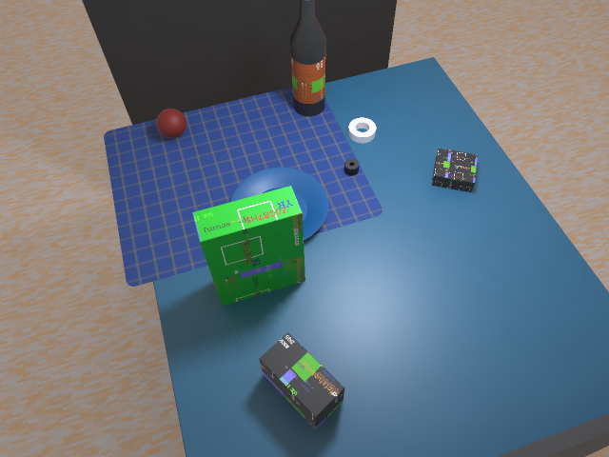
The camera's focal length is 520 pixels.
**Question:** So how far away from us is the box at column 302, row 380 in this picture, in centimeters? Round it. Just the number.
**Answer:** 80

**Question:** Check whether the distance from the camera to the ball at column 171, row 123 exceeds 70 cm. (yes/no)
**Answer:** Yes.

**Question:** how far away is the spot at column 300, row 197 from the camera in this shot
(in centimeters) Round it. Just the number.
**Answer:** 109

